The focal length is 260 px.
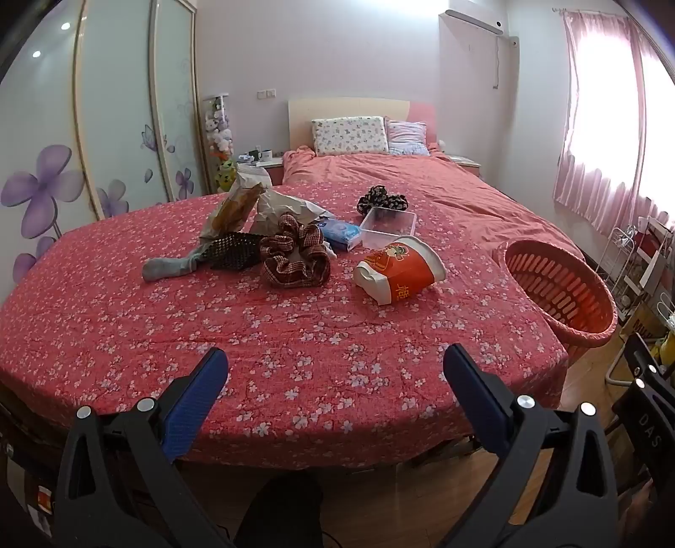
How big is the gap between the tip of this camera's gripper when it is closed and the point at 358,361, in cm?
9.5

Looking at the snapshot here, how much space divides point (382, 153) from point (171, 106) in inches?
71.73

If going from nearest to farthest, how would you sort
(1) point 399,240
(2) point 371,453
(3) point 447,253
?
1. (2) point 371,453
2. (1) point 399,240
3. (3) point 447,253

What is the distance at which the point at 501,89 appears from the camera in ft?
6.655

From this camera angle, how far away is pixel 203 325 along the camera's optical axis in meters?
0.245

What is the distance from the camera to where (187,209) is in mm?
523

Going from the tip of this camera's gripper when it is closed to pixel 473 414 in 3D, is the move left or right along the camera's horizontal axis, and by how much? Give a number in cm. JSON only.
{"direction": "right", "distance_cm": 5.0}

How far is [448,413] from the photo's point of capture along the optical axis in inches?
6.90

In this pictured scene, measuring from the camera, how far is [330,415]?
17.4cm

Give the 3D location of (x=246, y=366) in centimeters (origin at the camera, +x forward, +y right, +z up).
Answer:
(20.7, -7.9, -8.0)

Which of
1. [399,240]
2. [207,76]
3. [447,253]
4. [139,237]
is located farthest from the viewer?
[207,76]

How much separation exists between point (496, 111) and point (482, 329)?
3.311 metres

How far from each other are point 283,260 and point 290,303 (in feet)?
0.155

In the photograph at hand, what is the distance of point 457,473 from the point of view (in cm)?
61.9

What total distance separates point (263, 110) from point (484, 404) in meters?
2.603

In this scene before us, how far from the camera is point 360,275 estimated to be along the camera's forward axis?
0.277 meters

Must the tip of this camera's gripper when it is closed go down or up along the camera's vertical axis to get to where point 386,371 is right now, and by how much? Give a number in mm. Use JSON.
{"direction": "down", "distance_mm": 46}

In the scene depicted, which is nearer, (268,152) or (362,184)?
(362,184)

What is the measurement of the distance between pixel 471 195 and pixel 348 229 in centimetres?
131.6

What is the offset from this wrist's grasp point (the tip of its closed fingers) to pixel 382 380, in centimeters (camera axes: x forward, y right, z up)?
(6.8, 3.8, -5.2)

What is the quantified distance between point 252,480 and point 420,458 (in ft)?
1.811

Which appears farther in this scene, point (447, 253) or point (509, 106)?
point (509, 106)

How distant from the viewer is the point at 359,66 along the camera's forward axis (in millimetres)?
1875

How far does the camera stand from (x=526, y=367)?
191 mm

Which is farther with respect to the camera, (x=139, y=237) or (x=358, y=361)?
(x=139, y=237)

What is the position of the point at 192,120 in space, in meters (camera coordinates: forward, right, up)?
(1.777, -1.293, 1.384)

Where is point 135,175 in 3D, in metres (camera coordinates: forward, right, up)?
(1.097, -1.167, 0.576)
